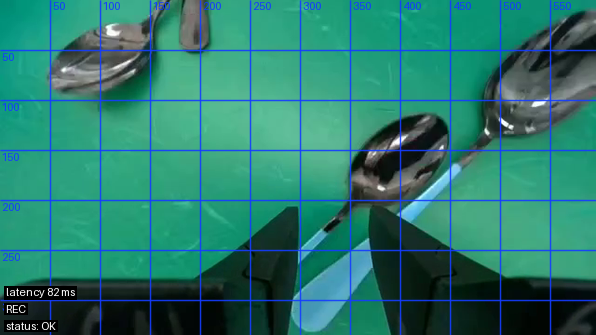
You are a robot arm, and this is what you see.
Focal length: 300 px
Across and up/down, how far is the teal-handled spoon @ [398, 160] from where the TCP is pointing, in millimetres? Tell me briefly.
Translate 37 millimetres to the right and 8 millimetres up.
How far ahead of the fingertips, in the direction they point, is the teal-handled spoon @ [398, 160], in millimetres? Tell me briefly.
45 millimetres forward.
